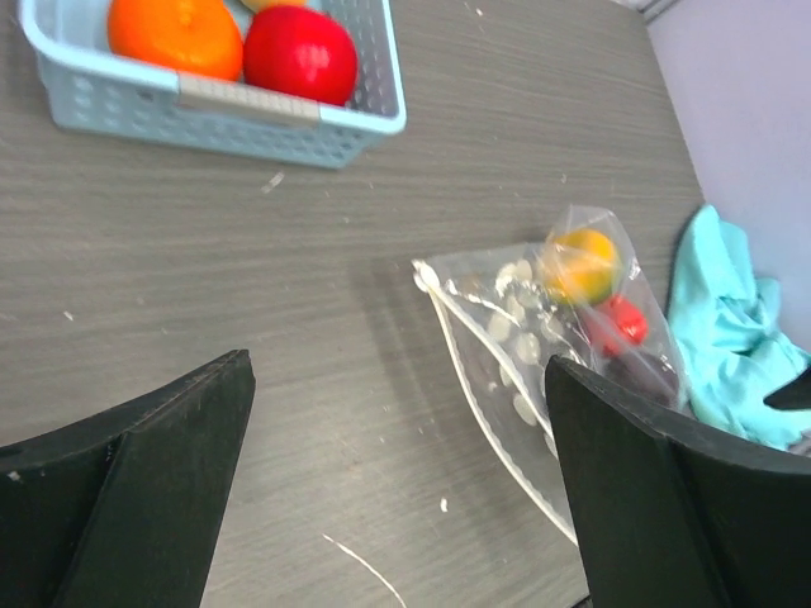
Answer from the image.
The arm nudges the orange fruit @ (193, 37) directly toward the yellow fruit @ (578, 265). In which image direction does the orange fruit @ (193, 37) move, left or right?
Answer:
right
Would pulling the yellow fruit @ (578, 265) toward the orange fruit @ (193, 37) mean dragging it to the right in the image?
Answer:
no
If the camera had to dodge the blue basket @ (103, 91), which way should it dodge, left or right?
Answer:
right
